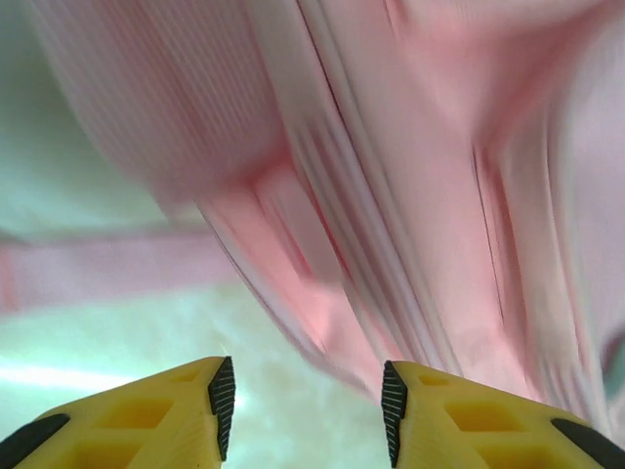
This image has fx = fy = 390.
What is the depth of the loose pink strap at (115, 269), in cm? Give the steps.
Real size: about 2.4 cm
Edge pixels: (111, 239), (119, 297)
Size in pixels = sqrt((119 - 111)^2 + (297 - 239)^2) = 59 px
Distance = focal length * real size / size in pixels = 390 * 2.4 / 59 = 15.9 cm
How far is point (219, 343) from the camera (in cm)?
17.8
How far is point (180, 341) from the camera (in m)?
0.168
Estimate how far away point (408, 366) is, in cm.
8.5
